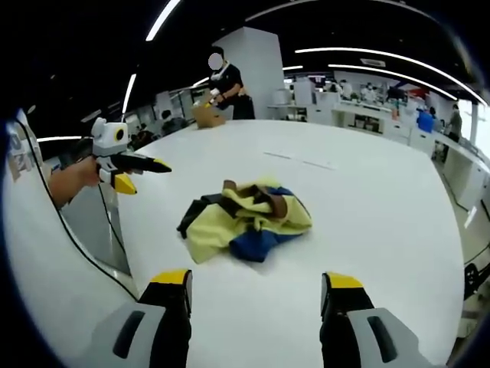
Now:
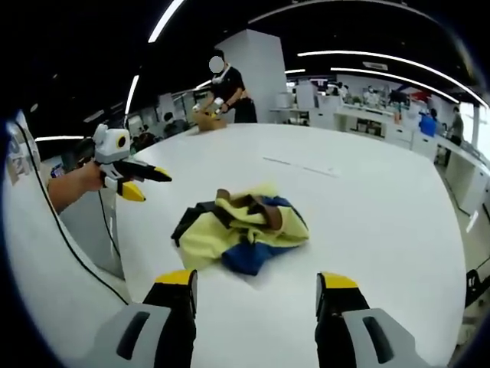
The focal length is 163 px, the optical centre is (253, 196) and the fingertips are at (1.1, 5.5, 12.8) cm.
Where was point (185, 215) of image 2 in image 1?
[191, 207]
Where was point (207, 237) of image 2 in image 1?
[214, 227]
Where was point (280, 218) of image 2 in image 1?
[285, 207]
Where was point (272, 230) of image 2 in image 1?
[278, 218]
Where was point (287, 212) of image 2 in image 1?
[291, 201]
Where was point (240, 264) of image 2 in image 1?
[247, 251]
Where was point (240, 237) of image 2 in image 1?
[246, 226]
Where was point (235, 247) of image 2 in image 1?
[242, 235]
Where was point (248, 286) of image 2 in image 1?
[254, 273]
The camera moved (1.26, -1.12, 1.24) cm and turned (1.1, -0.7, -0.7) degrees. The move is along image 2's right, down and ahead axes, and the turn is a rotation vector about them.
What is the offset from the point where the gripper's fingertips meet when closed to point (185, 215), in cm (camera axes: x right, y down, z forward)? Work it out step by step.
Match in image 1: (191, 207)
Lens distortion: small
Corrected for the turn = (191, 207) rotated by (-1.1, 0.7, 0.7) degrees = (193, 209)
Parallax in x = 193 - 185 = 8 px, too small to triangulate
Depth ≈ 32.3 cm
Right of the camera ≈ -14.4 cm
Down from the camera ≈ 4.0 cm
From the fingertips = (right, down, depth) - fingertips = (-14.4, 4.0, 32.3) - (1.1, 5.5, 12.8) = (-15.5, -1.5, 19.5) cm
Between the fingers? no
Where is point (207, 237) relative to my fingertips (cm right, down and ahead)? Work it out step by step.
Match in image 1: (214, 227)
Lens distortion: small
Corrected for the turn = (214, 227) rotated by (-1.1, 0.7, 0.7) degrees = (216, 230)
Parallax in x = 216 - 207 = 9 px, too small to triangulate
Depth ≈ 26.7 cm
Right of the camera ≈ -7.8 cm
Down from the camera ≈ 7.1 cm
From the fingertips = (right, down, depth) - fingertips = (-7.8, 7.1, 26.7) - (1.1, 5.5, 12.8) = (-8.9, 1.6, 13.9) cm
Between the fingers? no
